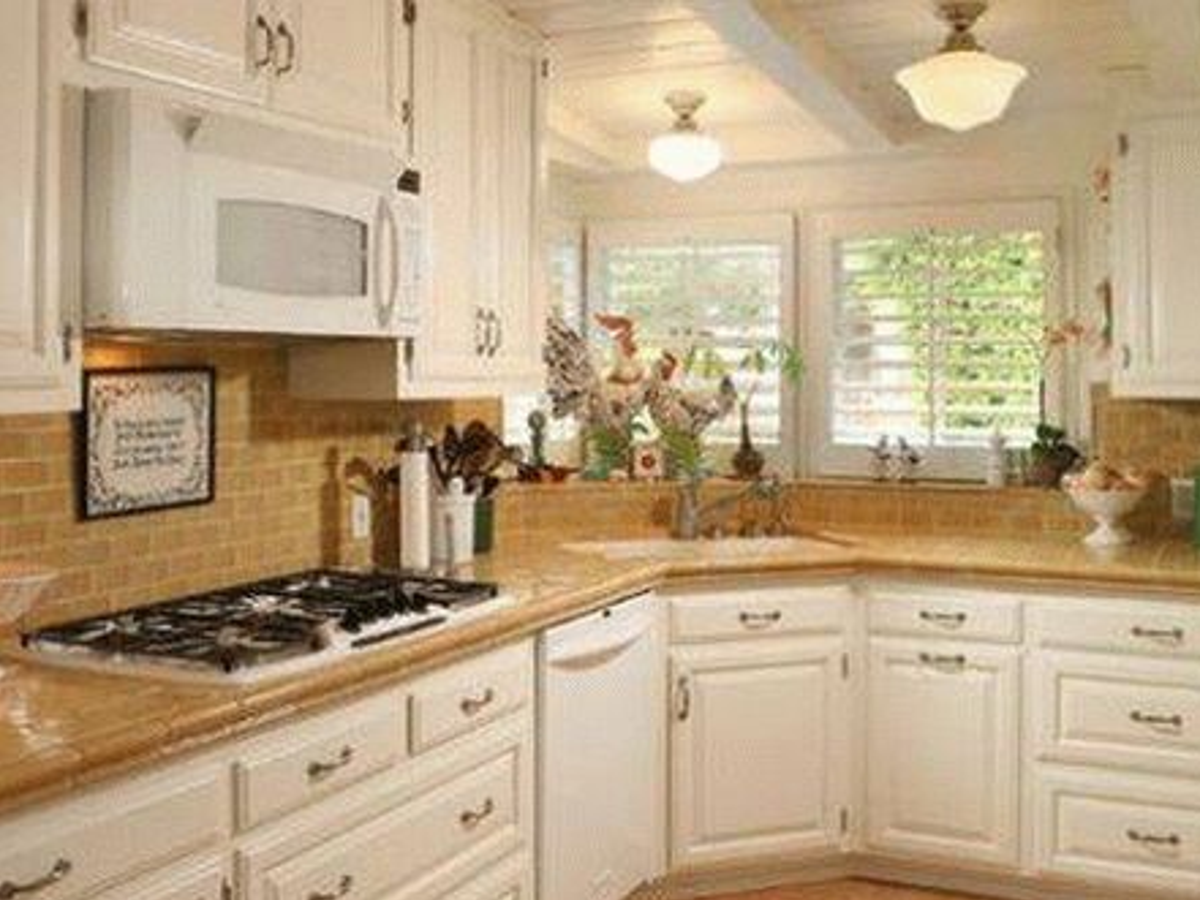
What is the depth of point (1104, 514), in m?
4.06
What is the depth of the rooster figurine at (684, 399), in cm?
432.8
